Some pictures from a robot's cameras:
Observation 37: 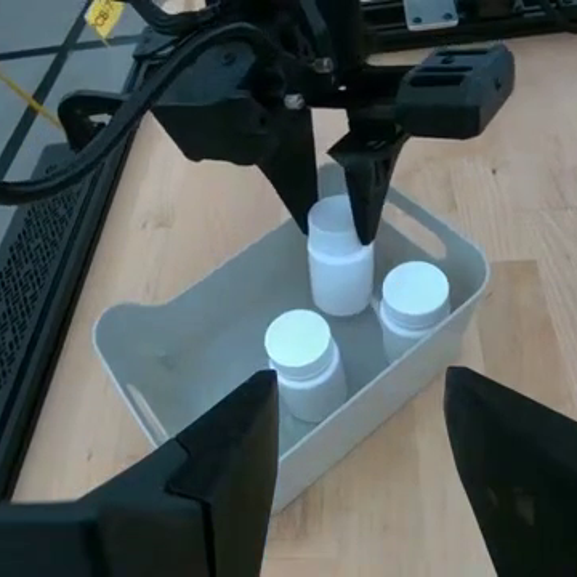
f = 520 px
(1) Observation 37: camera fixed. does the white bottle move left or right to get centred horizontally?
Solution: left
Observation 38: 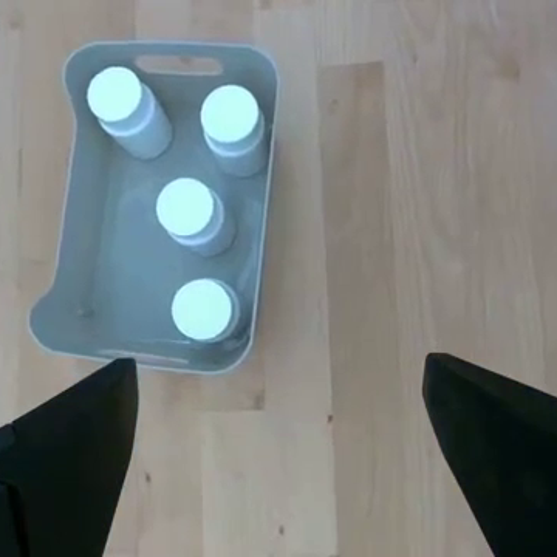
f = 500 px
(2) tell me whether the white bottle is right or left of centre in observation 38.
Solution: left
